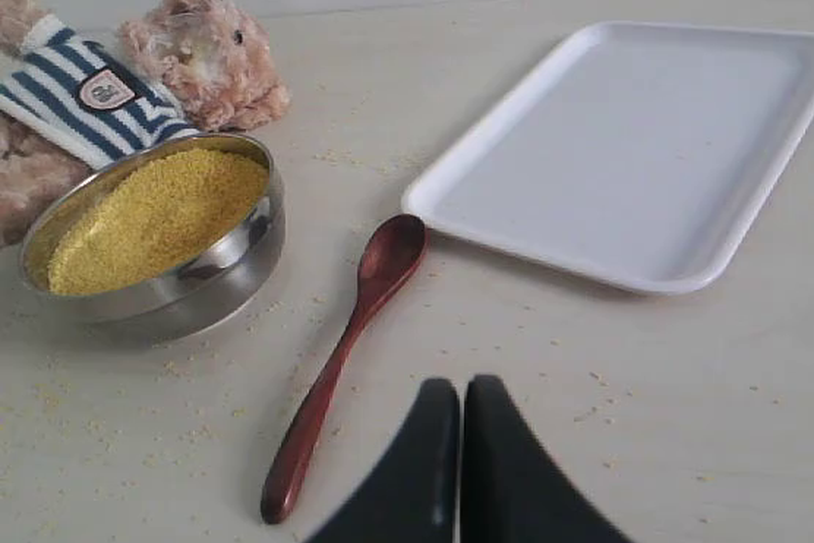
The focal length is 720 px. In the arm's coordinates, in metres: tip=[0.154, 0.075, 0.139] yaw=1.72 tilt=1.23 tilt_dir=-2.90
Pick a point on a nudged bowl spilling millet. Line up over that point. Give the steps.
Nudged bowl spilling millet: at (155, 215)
Going straight down, the gripper lands: below the picture
Offset right in the picture ≈ -0.214 m
Offset up in the picture ≈ 0.260 m
Picture right, in the arm's axes = (cos(yaw), sin(yaw)) = (cos(1.72), sin(1.72)) = (-0.149, 0.989)
Picture up, in the arm's axes = (-sin(yaw), cos(yaw)) = (-0.989, -0.149)
Move = offset right × picture right + offset up × picture up = -0.214 × (-0.149, 0.989) + 0.260 × (-0.989, -0.149) = (-0.225, -0.250) m
New position = tip + move = (0.154, 0.075) + (-0.225, -0.250) = (-0.071, -0.175) m
Length of the move = √((-0.225)² + (-0.250)²) = 0.336 m
Lined up to begin with (within 0.02 m)? 0.336 ≥ 0.02, so no
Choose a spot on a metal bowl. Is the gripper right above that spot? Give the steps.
Metal bowl: at (204, 274)
Going straight down, the gripper lands: below the picture
Offset right in the picture ≈ -0.156 m
Offset up in the picture ≈ 0.186 m
Picture right, in the arm's axes = (cos(yaw), sin(yaw)) = (cos(1.72), sin(1.72)) = (-0.149, 0.989)
Picture up, in the arm's axes = (-sin(yaw), cos(yaw)) = (-0.989, -0.149)
Move = offset right × picture right + offset up × picture up = -0.156 × (-0.149, 0.989) + 0.186 × (-0.989, -0.149) = (-0.161, -0.182) m
New position = tip + move = (0.154, 0.075) + (-0.161, -0.182) = (-0.007, -0.107) m
Length of the move = √((-0.161)² + (-0.182)²) = 0.243 m
Lined up (within 0.02 m)? 0.243 ≥ 0.02, so no
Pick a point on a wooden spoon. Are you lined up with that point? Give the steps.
Wooden spoon: at (297, 450)
Going straight down, the gripper lands: below the picture
Offset right in the picture ≈ -0.110 m
Offset up in the picture ≈ 0.109 m
Picture right, in the arm's axes = (cos(yaw), sin(yaw)) = (cos(1.72), sin(1.72)) = (-0.149, 0.989)
Picture up, in the arm's axes = (-sin(yaw), cos(yaw)) = (-0.989, -0.149)
Move = offset right × picture right + offset up × picture up = -0.110 × (-0.149, 0.989) + 0.109 × (-0.989, -0.149) = (-0.091, -0.125) m
New position = tip + move = (0.154, 0.075) + (-0.091, -0.125) = (0.063, -0.050) m
Length of the move = √((-0.091)² + (-0.125)²) = 0.155 m
Lined up (within 0.02 m)? 0.155 ≥ 0.02, so no
